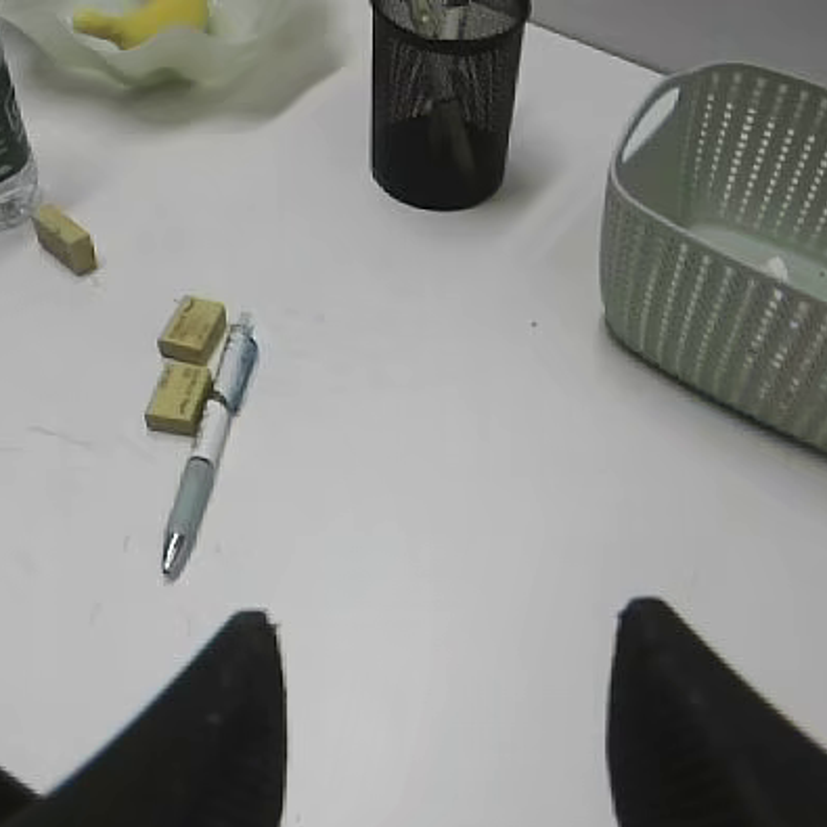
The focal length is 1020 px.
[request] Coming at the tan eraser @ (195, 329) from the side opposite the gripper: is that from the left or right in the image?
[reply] left
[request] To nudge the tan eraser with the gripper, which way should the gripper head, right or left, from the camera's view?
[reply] left
